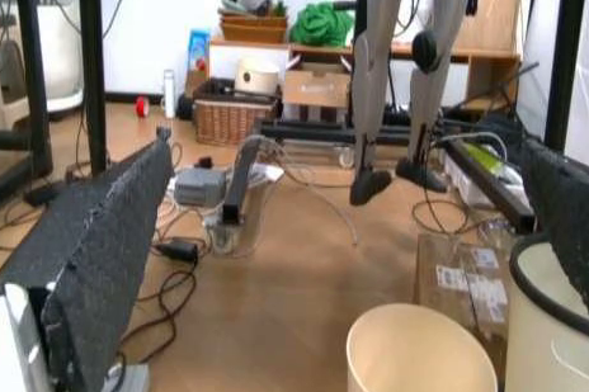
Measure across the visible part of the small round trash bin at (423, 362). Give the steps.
Real size ≈ 22.3 cm
Edges: (347, 362), (490, 362)
Size in pixels = 490 - 347 = 143 px
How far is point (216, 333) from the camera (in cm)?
105.5
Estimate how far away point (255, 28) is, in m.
2.35
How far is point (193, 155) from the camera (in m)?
2.08
